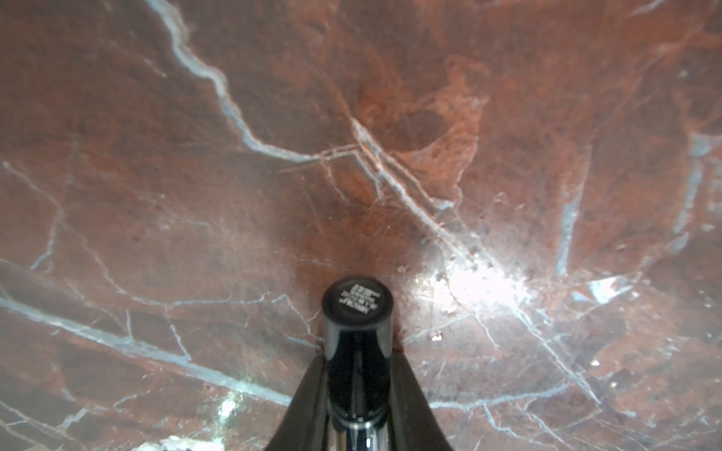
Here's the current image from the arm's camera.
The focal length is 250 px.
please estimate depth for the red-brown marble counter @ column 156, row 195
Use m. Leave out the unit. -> 0.071
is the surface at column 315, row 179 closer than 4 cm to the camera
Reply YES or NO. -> NO
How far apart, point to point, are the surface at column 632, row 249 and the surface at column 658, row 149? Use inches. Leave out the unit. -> 1.1
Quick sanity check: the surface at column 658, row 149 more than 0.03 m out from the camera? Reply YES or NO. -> YES
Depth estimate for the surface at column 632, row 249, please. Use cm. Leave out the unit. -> 7.4
